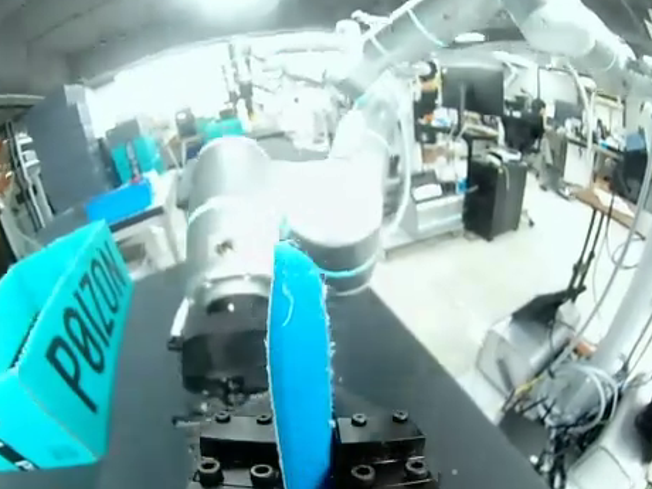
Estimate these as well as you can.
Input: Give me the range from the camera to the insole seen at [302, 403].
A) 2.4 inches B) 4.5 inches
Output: A
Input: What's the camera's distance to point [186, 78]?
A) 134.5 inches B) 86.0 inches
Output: A
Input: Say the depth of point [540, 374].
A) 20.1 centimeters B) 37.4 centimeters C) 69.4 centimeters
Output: C
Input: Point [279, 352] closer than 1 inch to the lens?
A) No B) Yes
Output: A
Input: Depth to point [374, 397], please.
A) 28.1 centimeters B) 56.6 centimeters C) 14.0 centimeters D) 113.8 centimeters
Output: A
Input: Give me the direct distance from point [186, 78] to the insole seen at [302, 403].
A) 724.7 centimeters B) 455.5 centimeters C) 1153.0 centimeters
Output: B
